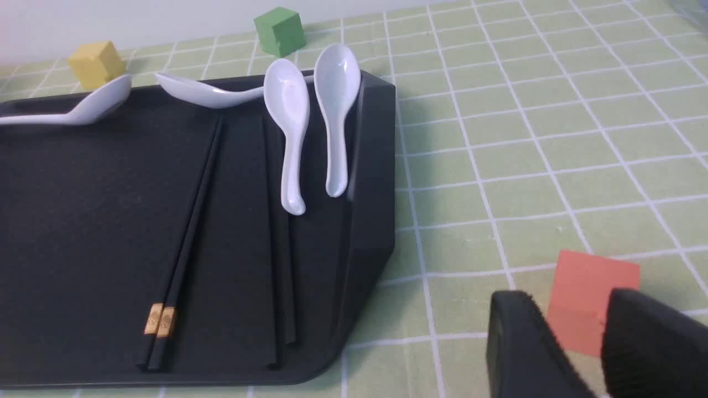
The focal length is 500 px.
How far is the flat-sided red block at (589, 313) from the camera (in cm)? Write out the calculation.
Actual size ~ 4.8 cm
Edge pixels: (582, 354), (601, 256)
Size in the image = sqrt((601 - 582)**2 + (354 - 256)**2) = 100 px
Depth = focal length * actual size / size in the image = 500 * 4.8 / 100 = 24.0 cm
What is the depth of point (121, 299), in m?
0.312
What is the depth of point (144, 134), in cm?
44.2
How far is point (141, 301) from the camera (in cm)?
30.9
